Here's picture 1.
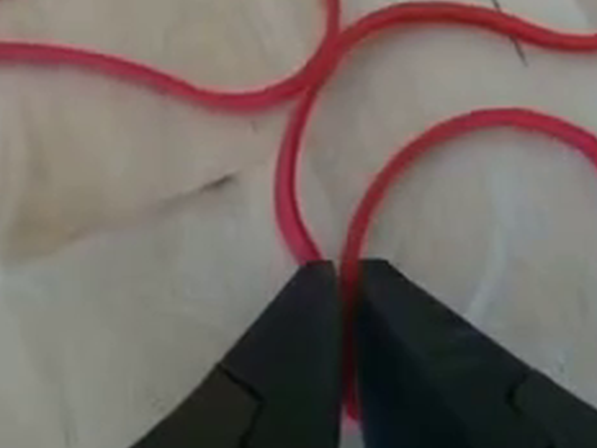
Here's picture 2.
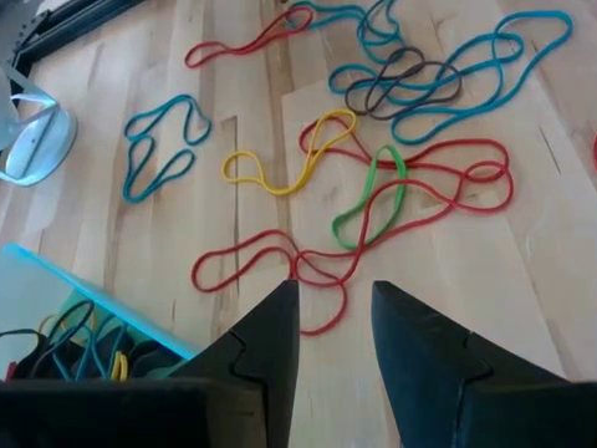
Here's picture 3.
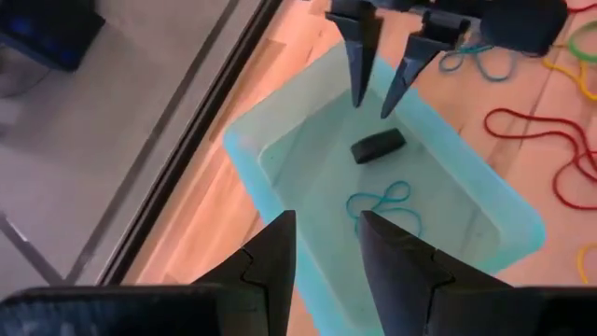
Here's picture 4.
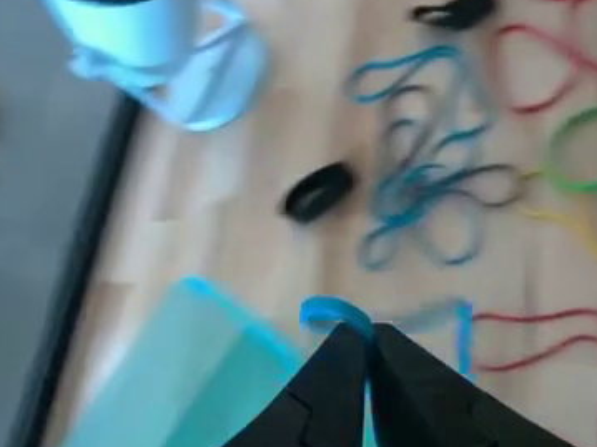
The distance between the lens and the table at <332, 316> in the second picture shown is 24 cm.
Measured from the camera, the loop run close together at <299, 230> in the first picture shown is 12 cm away.
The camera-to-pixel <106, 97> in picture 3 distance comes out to 190 cm.
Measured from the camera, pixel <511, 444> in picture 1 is 6 cm away.
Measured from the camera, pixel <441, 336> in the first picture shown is 8 cm away.
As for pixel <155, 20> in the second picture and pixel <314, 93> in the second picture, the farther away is pixel <155, 20> in the second picture.
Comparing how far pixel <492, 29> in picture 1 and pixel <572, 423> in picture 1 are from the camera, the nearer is pixel <572, 423> in picture 1.
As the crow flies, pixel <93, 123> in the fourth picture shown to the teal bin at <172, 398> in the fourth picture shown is 202 cm.
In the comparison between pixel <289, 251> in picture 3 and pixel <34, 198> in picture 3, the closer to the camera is pixel <289, 251> in picture 3.
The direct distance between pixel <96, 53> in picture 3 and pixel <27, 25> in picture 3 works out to 36 cm.
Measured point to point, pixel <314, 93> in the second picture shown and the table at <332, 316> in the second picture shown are 19 cm apart.
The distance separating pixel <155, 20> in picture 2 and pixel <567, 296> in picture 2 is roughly 52 cm.
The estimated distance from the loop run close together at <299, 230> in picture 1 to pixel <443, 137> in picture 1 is 3 cm.
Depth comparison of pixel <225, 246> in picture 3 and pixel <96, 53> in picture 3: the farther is pixel <96, 53> in picture 3.
